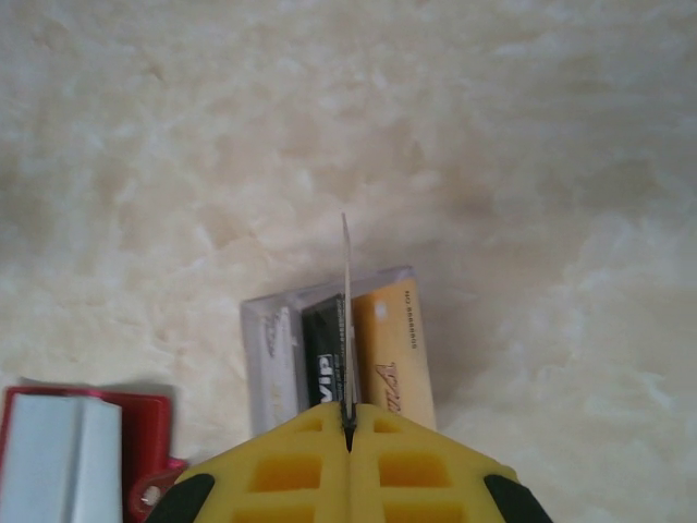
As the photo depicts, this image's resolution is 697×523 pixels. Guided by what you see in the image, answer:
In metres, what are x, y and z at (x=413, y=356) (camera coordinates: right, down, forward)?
(0.027, 0.038, 0.182)

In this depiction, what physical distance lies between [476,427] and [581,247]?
11.0 cm

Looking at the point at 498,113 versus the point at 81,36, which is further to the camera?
the point at 81,36

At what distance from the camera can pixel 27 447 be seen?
0.31m

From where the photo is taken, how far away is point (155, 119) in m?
0.34

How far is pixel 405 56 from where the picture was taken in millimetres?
280

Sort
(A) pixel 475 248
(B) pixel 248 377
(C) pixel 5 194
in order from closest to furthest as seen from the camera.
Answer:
(A) pixel 475 248, (B) pixel 248 377, (C) pixel 5 194

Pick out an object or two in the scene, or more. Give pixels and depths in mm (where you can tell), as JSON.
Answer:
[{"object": "dark card", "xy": [321, 354], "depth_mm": 217}, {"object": "grey card", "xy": [272, 354], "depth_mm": 244}, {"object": "thin card", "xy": [346, 294]}, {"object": "tan-yellow card", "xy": [394, 349], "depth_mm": 191}]

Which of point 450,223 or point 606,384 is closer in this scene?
point 606,384

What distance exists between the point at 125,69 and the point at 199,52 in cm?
7.8

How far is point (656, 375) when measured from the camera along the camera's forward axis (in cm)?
20.4

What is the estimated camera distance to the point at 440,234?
0.25 meters

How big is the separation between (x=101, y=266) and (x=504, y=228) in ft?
0.98

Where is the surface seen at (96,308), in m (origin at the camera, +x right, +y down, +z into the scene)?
(-0.195, 0.033, 0.329)

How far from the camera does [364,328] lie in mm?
210

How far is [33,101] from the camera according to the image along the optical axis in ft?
1.32

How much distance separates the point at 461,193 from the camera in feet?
0.82

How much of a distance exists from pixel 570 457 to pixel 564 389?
3.2cm
